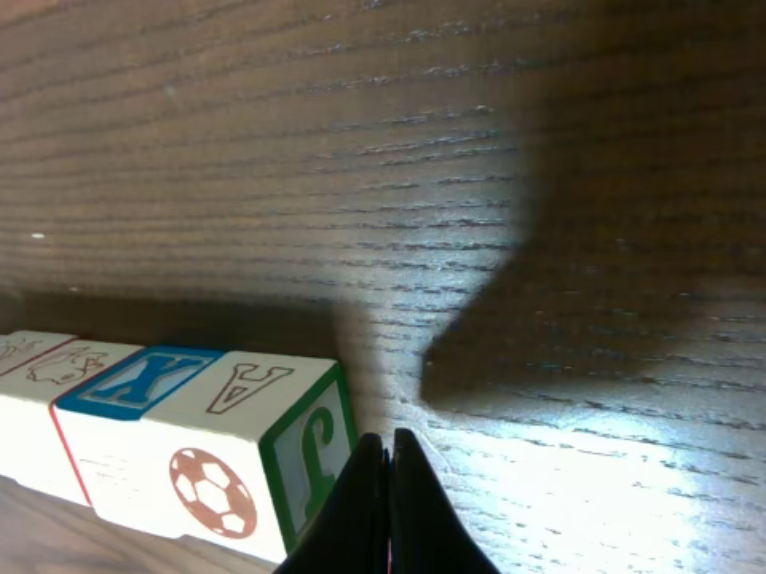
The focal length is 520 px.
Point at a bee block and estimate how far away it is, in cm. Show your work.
Location: (23, 440)
Opposite edges: (21, 483), (69, 342)
Span in pixels = √((69 − 21)² + (483 − 342)²) = 149 px
Actual span ≈ 3.8 cm
Depth = focal length × actual span ÷ span in pixels = 520 × 3.8 ÷ 149 = 13.3 cm
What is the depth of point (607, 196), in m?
0.08
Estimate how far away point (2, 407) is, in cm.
12.5
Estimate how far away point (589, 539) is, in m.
0.10
